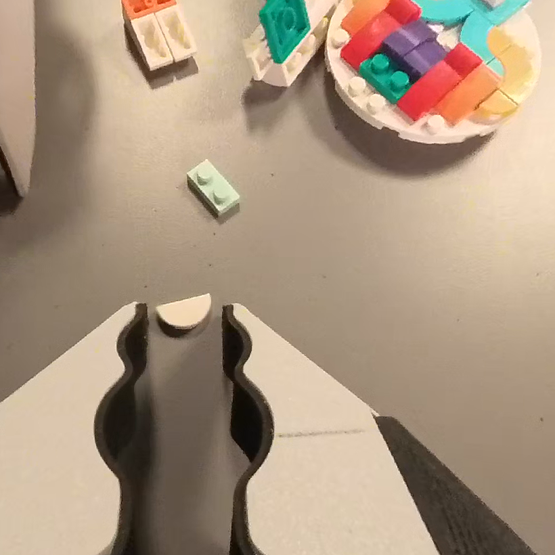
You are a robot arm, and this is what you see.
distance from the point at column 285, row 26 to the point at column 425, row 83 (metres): 0.044
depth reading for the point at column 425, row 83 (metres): 0.176
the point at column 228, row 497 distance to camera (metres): 0.136
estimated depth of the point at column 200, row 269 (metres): 0.160
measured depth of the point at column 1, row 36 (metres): 0.137
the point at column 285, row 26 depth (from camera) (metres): 0.179
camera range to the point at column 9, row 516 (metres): 0.067
